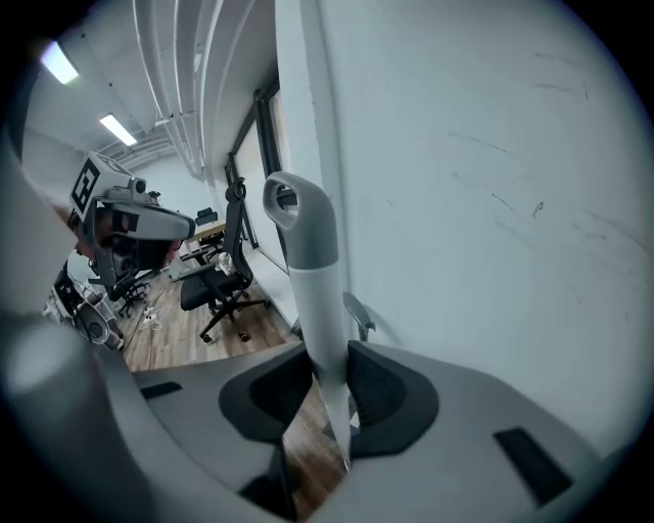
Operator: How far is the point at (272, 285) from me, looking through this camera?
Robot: 63.6 inches.
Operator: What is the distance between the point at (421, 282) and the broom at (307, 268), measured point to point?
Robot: 9.1 inches.
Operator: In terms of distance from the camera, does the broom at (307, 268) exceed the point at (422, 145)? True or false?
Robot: False.
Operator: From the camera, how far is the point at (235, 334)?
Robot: 43.3 inches.
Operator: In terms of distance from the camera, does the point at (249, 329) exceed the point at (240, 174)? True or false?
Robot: False.
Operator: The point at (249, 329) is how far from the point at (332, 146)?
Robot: 52.8 inches.
